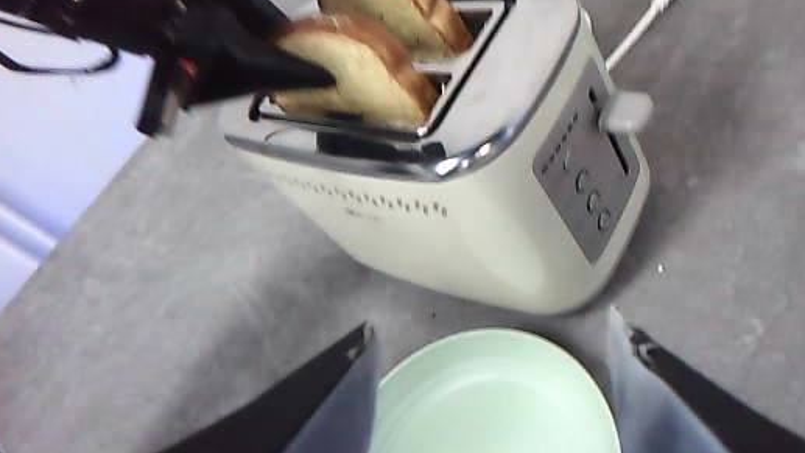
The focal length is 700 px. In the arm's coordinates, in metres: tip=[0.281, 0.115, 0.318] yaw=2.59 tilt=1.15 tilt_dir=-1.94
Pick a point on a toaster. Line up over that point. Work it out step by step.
Toaster: at (472, 224)
Spot straight below the gripper: below the picture
Offset right in the picture ≈ -0.082 m
Offset up in the picture ≈ 0.197 m
Picture right, in the arm's axes = (cos(yaw), sin(yaw)) = (cos(2.59), sin(2.59)) = (-0.852, 0.524)
Picture up, in the arm's axes = (-sin(yaw), cos(yaw)) = (-0.524, -0.852)
Move = offset right * picture right + offset up * picture up = -0.082 * (-0.852, 0.524) + 0.197 * (-0.524, -0.852) = (-0.033, -0.211) m
Goal = tip + move = (0.281, 0.115) + (-0.033, -0.211) = (0.248, -0.096) m
Length of the move = sqrt((-0.033)^2 + (-0.211)^2) = 0.214 m
Already lined up (within 0.02 m)? 0.214 >= 0.02, so no
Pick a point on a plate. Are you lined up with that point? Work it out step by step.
Plate: at (502, 431)
Spot straight below the gripper: below the picture
Offset right in the picture ≈ -0.114 m
Offset up in the picture ≈ 0.138 m
Picture right, in the arm's axes = (cos(yaw), sin(yaw)) = (cos(2.59), sin(2.59)) = (-0.852, 0.524)
Picture up, in the arm's axes = (-sin(yaw), cos(yaw)) = (-0.524, -0.852)
Move = offset right * picture right + offset up * picture up = -0.114 * (-0.852, 0.524) + 0.138 * (-0.524, -0.852) = (0.025, -0.177) m
Goal = tip + move = (0.281, 0.115) + (0.025, -0.177) = (0.306, -0.062) m
Length of the move = sqrt(0.025^2 + (-0.177)^2) = 0.179 m
Lined up (within 0.02 m)? 0.179 >= 0.02, so no
